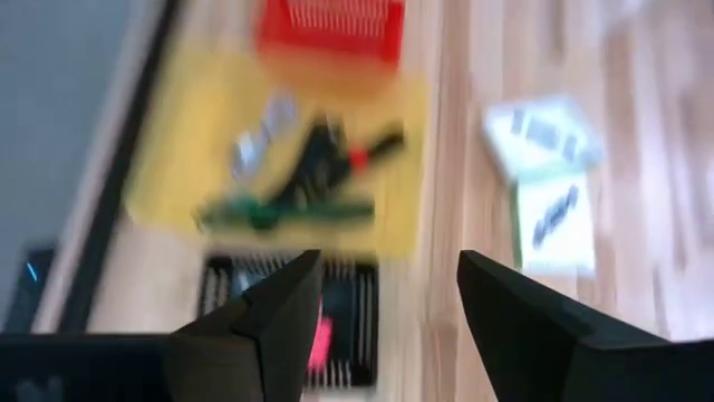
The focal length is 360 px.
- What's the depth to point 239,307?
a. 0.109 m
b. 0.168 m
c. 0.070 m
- c
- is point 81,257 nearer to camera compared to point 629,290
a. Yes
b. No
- a
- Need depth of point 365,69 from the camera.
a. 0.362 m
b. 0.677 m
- a
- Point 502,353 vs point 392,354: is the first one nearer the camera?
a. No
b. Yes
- b
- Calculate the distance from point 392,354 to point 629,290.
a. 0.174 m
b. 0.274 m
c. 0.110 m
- b
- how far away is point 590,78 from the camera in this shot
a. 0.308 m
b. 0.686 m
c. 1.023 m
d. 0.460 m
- d
